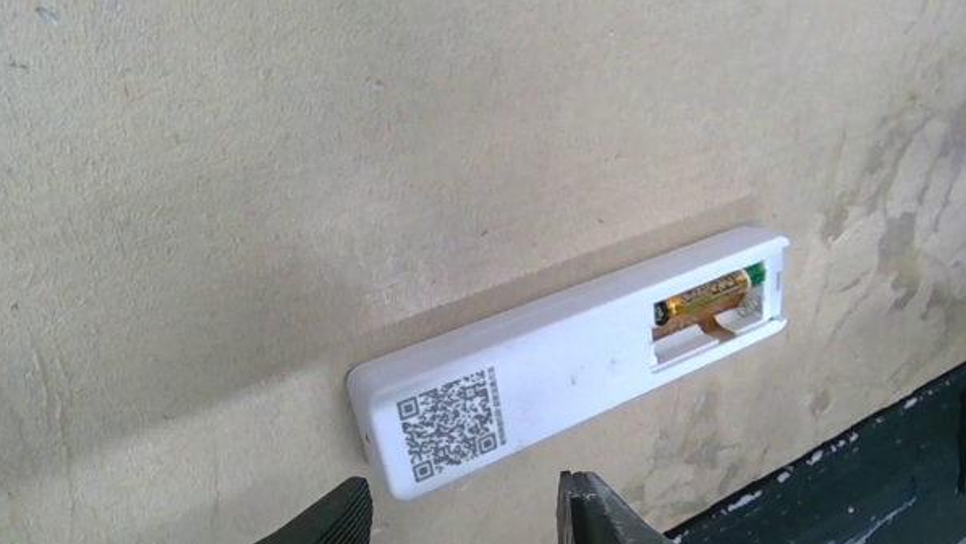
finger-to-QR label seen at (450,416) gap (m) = 0.039
